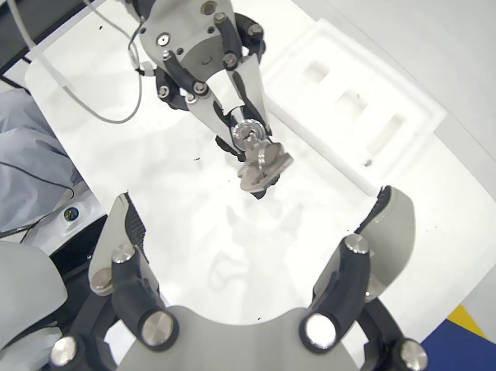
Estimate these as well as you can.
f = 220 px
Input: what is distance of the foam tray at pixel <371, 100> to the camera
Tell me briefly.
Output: The camera sees the foam tray at pixel <371, 100> at a depth of 40.1 cm.
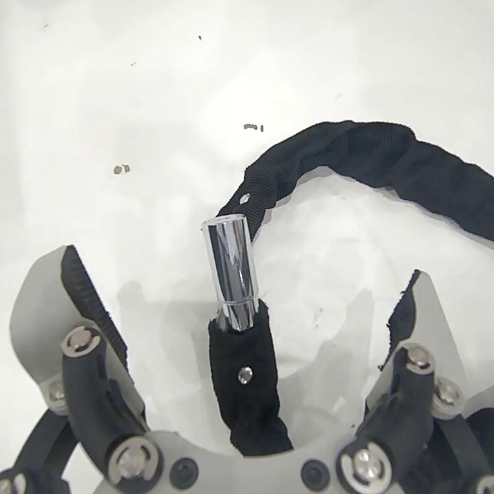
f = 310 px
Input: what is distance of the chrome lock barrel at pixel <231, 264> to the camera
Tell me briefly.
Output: The camera sees the chrome lock barrel at pixel <231, 264> at a depth of 11.6 cm.
